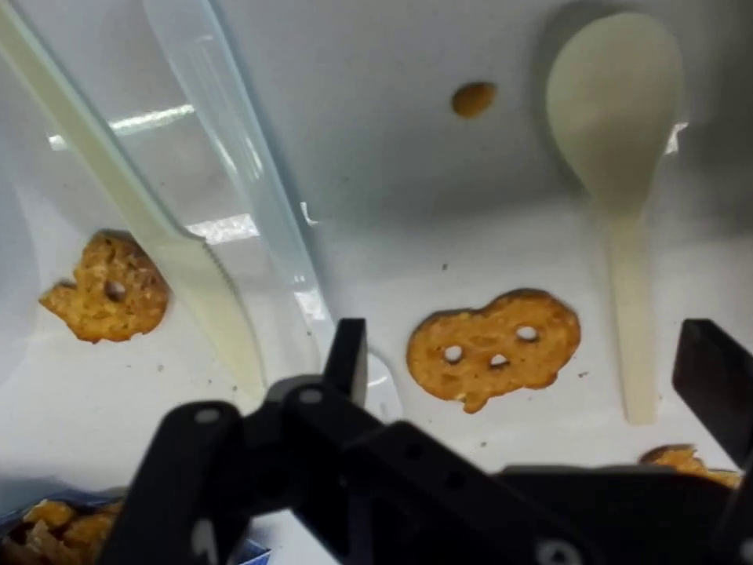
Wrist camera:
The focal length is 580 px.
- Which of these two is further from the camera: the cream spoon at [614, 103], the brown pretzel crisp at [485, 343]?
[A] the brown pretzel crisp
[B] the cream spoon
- A
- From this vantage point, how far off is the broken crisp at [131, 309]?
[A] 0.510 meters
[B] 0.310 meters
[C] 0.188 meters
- C
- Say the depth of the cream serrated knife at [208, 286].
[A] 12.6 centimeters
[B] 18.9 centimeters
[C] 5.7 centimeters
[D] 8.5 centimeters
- B
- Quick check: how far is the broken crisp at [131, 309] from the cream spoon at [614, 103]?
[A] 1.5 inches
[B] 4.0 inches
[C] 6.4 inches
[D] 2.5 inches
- C
